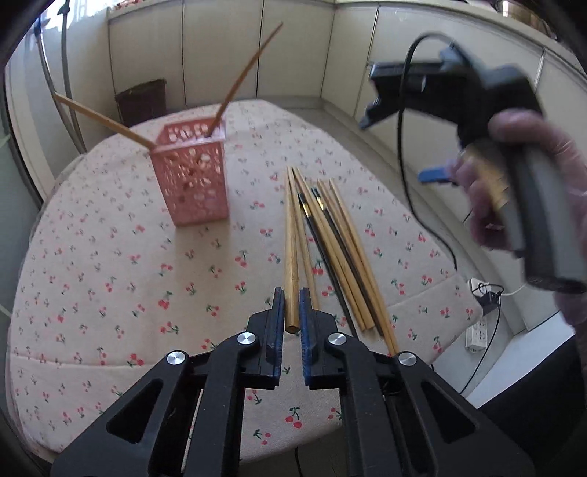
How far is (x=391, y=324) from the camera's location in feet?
0.628

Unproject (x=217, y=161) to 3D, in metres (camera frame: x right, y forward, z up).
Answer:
(-0.071, 0.193, 0.072)

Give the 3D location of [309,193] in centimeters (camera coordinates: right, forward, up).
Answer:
(2.0, 29.7, 6.1)

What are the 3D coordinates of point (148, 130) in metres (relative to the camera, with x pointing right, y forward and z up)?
(-0.339, 0.400, 0.255)

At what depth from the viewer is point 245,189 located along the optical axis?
29.3cm

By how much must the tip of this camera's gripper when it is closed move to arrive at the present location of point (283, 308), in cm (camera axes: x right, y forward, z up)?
(-0.5, -2.3, 0.1)

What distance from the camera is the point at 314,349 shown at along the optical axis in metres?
0.076

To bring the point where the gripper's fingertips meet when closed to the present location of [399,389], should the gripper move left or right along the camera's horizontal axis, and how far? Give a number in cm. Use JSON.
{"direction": "right", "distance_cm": 3.4}

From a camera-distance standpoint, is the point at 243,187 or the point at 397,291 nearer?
the point at 397,291

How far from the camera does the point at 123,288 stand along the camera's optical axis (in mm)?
181

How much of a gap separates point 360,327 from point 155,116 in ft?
3.600

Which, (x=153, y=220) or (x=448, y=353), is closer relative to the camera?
(x=153, y=220)

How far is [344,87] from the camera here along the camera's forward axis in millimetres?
980

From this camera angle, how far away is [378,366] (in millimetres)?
67

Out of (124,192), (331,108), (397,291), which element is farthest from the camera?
(331,108)

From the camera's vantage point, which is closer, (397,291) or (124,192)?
(397,291)

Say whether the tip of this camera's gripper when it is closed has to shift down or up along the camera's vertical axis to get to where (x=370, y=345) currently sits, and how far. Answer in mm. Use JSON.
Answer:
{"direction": "down", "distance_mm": 59}

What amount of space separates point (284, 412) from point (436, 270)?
0.751 ft

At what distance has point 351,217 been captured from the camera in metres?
0.279

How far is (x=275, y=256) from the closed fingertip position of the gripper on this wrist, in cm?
10.2

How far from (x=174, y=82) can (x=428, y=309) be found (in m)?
1.357

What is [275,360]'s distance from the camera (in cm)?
7.2

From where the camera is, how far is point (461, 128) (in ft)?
0.419

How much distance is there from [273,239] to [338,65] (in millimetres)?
1215

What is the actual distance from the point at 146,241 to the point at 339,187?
0.266 meters

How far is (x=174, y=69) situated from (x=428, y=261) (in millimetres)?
1318

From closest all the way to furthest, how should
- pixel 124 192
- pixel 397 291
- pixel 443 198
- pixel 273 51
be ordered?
pixel 397 291 → pixel 124 192 → pixel 443 198 → pixel 273 51
